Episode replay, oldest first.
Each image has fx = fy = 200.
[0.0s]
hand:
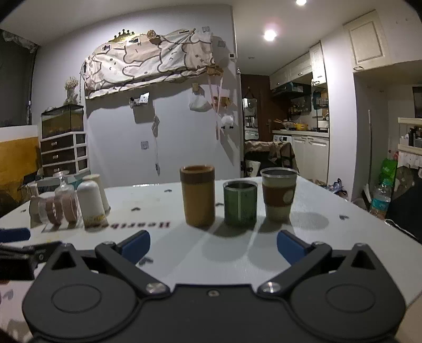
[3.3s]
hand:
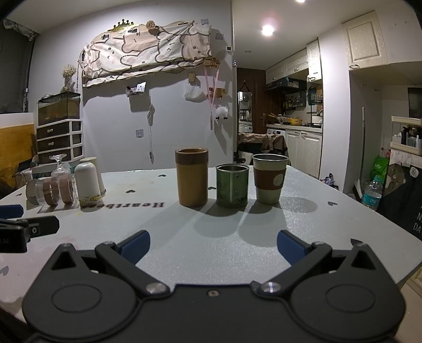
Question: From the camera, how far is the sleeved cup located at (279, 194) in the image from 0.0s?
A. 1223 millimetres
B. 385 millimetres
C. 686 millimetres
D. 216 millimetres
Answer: B

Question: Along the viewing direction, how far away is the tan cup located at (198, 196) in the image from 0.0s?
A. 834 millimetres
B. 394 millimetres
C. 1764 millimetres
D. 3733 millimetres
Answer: B

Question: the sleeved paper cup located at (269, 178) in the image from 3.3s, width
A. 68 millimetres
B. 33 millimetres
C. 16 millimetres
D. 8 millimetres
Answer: A

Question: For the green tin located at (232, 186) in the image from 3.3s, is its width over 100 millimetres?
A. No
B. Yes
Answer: A

